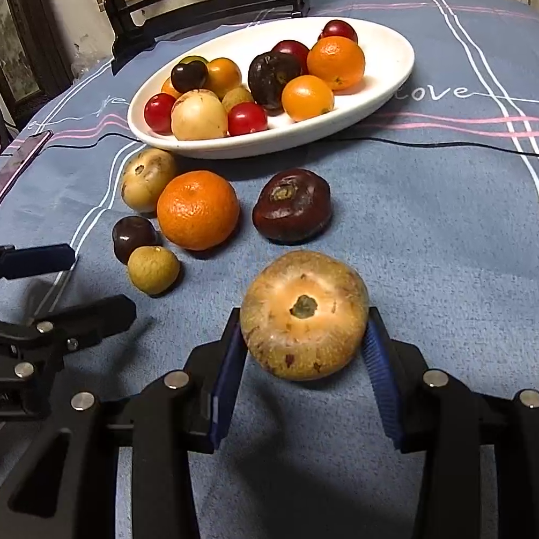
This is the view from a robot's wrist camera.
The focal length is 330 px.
If the dark plum were slid sideways to the farther side edge of the photo, which edge would it reach, right or left? Return JSON. Answer: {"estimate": "right"}
Which half of the photo would a careless crop have to discard to lose the pale striped melon, left or right? Return JSON. Answer: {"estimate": "left"}
Suppose the photo is turned upside down. Does the small yellow-green fruit at (153, 270) end up nearer the top than the pale striped melon? Return JSON. Answer: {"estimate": "yes"}
Which image direction, right or left, takes a centred tool toward the pale striped melon? Return JSON. Answer: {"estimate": "left"}
Would a robot be mistaken if it reported that the small yellow-green fruit at (153, 270) appears right of the tan round fruit at (305, 312) in the camera image? Return JSON. Answer: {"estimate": "yes"}
If you widened the canvas to add room next to the dark purple fruit at (292, 203) on the side away from the small yellow-green fruit at (153, 270), which edge would you extend, right or left? Return JSON. Answer: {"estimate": "right"}
